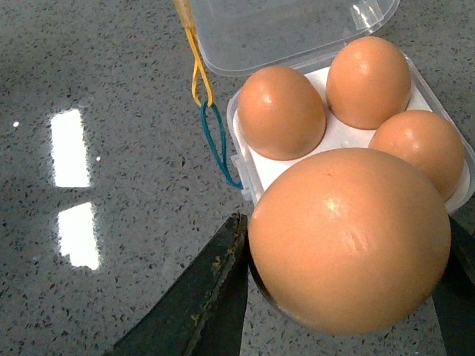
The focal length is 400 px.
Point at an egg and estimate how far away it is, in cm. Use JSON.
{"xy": [349, 241], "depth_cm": 7.3}
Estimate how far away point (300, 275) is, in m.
0.07
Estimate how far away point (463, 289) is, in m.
0.08
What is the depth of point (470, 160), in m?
0.17
